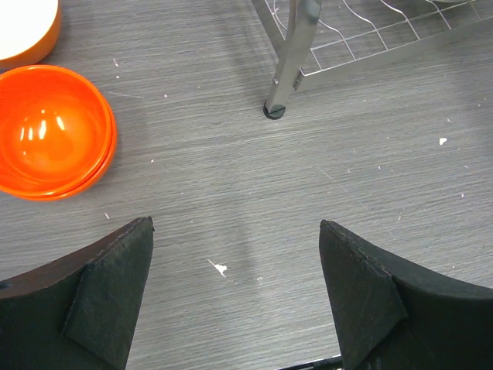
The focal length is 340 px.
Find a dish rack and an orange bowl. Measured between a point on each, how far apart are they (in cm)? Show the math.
Dish rack: pixel (335, 38), depth ≈ 38.4 cm
Orange bowl: pixel (36, 123), depth ≈ 29.0 cm
Gap in the image plane ≈ 31.1 cm
Depth gap = 38.4 - 29.0 = 9.4 cm
Total distance = sqrt(gap in the image plane^2 + depth gap^2) = sqrt(31.1^2 + 9.4^2) = 32.5 cm
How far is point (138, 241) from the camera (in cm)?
13.0
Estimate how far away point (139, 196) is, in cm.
32.9
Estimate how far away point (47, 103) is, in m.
0.290
